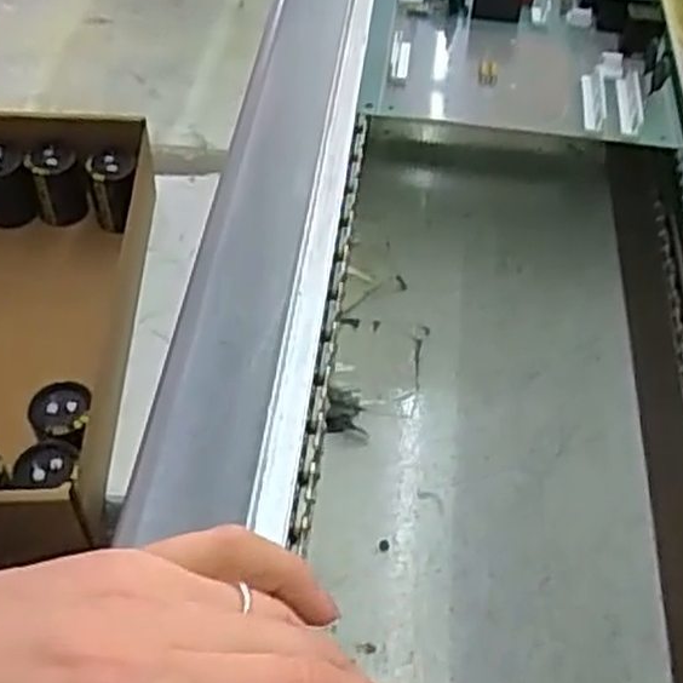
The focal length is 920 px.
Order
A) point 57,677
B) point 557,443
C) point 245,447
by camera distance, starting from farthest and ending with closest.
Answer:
1. point 557,443
2. point 245,447
3. point 57,677

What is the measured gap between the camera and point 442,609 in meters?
0.370

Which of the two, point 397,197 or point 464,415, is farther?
point 397,197

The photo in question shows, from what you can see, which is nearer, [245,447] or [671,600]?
[245,447]

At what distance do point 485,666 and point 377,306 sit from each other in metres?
0.184

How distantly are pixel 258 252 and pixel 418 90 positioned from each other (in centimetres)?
13.8

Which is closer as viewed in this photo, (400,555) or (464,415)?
(400,555)

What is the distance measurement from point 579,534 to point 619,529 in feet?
0.061

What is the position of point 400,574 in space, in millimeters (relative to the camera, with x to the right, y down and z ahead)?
(24, 95, 378)

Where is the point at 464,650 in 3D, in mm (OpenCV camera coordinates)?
(48, 119, 359)

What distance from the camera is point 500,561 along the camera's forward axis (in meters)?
0.382

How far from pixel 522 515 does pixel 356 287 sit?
0.147 metres

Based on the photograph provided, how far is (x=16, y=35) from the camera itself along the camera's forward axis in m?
0.819

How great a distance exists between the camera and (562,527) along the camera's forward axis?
392mm

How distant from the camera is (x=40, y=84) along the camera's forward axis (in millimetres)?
787

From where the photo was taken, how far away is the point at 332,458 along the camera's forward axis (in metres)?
0.412

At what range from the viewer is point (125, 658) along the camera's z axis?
187 mm

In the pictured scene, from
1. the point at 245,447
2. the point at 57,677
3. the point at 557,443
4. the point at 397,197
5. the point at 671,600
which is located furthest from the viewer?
the point at 397,197

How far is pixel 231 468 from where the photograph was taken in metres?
0.278

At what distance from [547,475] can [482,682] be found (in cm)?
9.7

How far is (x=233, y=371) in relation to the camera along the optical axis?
29.6cm

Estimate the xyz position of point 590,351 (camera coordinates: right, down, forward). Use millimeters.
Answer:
(124, 5, 453)

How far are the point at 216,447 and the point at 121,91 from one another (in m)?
0.571
